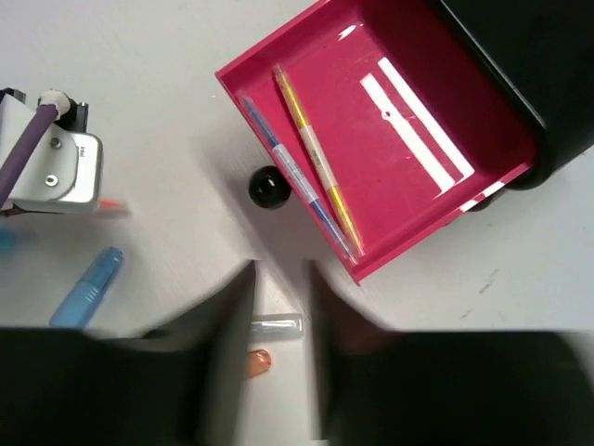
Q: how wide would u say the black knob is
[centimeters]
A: 2.6 cm
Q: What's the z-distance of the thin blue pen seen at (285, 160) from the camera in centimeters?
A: 25.1 cm
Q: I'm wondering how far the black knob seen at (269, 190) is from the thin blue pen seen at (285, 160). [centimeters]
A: 2.5 cm
